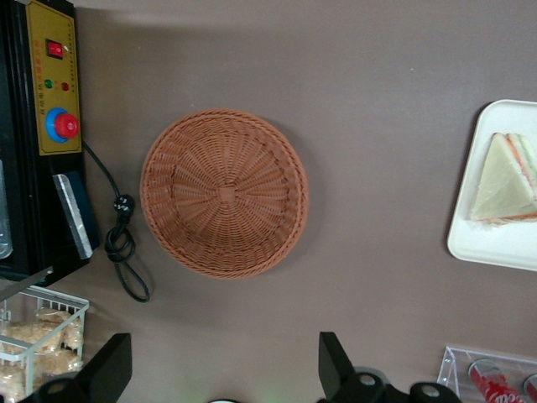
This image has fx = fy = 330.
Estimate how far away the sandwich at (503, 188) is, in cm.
53.4
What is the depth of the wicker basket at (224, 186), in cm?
56.2
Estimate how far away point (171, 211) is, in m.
0.604
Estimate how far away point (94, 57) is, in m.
0.592
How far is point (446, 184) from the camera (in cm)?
54.2
